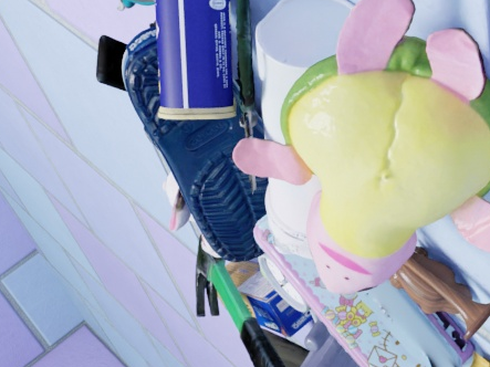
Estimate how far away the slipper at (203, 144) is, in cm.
92.4
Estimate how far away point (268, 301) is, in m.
1.209
